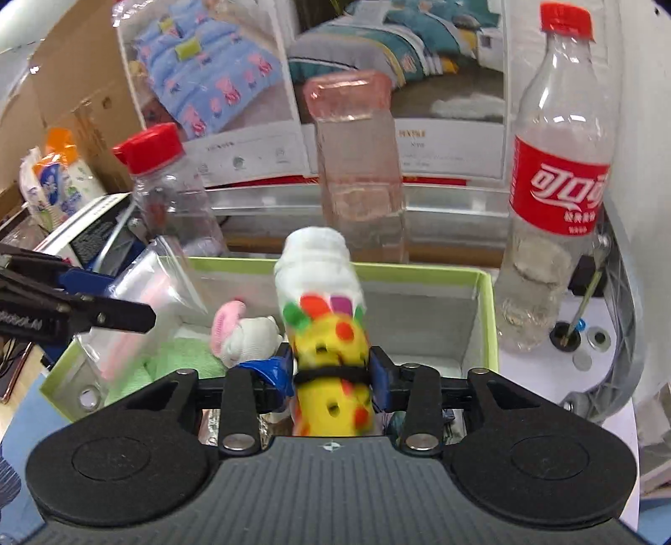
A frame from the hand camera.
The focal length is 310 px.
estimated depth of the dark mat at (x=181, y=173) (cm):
Dark mat not found.
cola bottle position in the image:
(x=554, y=188)
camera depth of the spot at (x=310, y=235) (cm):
15
